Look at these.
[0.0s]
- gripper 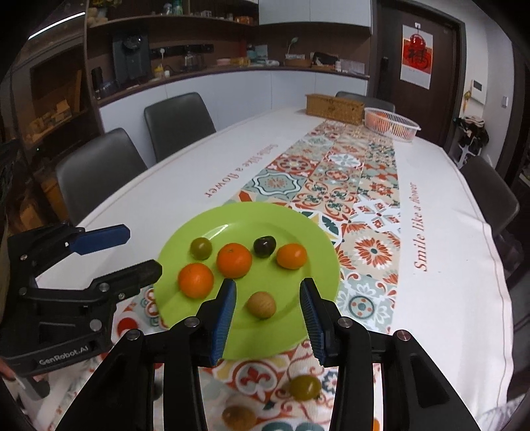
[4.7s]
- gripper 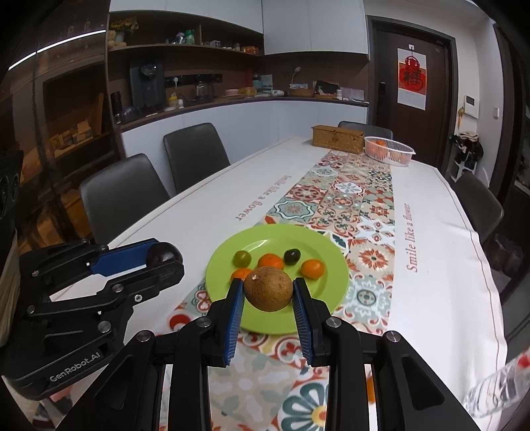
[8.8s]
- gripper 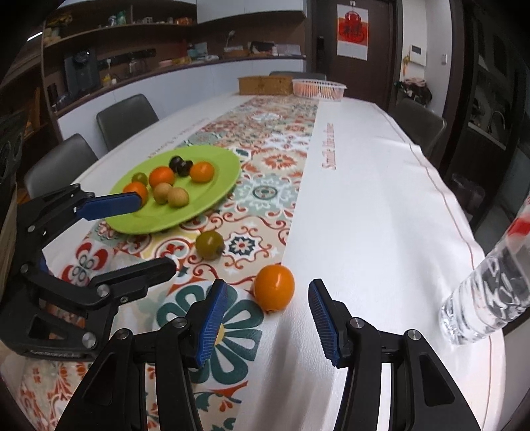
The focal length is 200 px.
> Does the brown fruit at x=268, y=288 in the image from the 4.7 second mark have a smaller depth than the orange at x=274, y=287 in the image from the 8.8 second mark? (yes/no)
Yes
